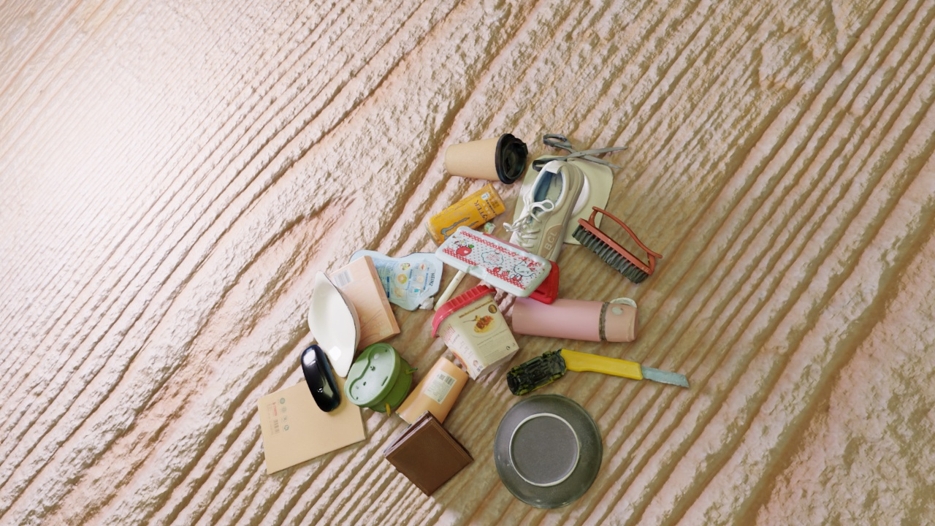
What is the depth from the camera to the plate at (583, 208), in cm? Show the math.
Edges: (523, 177), (605, 208)
True span across the line of sight ≈ 15.6 cm
Apparent span = √((605 − 523)² + (208 − 177)²) = 88 px
Focal length ≈ 670 px
Depth = focal length × true span / apparent span = 670 × 15.6 / 88 = 118.8 cm
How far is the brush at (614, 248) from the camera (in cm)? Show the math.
Edges: (579, 218), (652, 274)
True span across the line of sight ≈ 15.1 cm
Apparent span = √((652 − 579)² + (274 − 218)²) = 92 px
Depth = focal length × true span / apparent span = 670 × 15.1 / 92 = 110.0 cm
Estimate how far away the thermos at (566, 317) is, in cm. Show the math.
Edges: (511, 319), (636, 319)
True span across the line of sight ≈ 20.6 cm
Apparent span = 636 − 511 = 125 px
Depth = focal length × true span / apparent span = 670 × 20.6 / 125 = 110.4 cm
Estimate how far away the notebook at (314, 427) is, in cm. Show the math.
Edges: (262, 446), (361, 409)
True span across the line of sight ≈ 19.4 cm
Apparent span = √((361 − 262)² + (446 − 409)²) = 106 px
Depth = focal length × true span / apparent span = 670 × 19.4 / 106 = 122.6 cm
